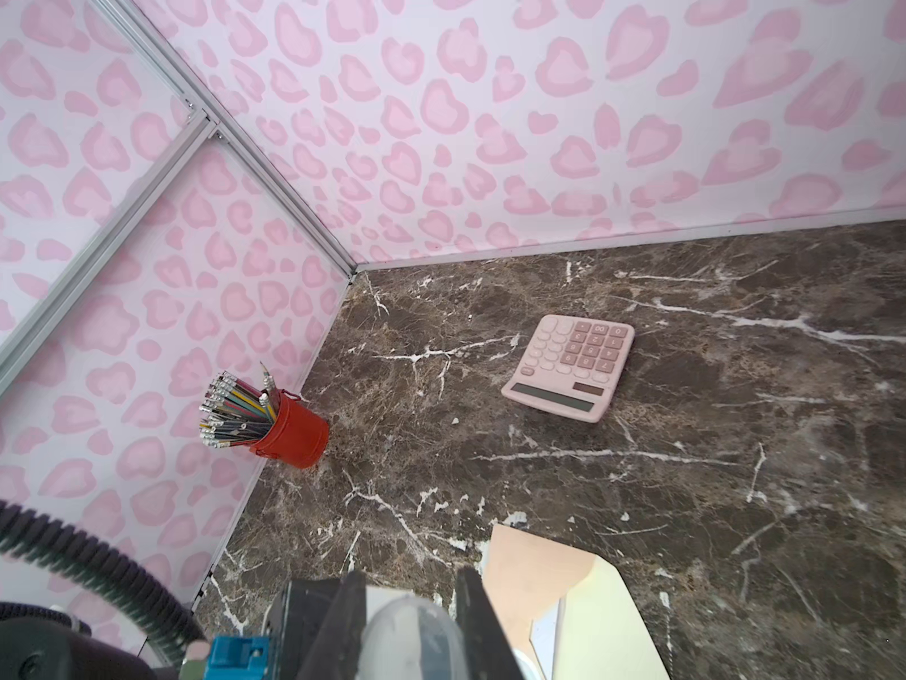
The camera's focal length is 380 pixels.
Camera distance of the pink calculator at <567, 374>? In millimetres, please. 472 millimetres
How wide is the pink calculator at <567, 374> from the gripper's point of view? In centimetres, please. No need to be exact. 12 centimetres
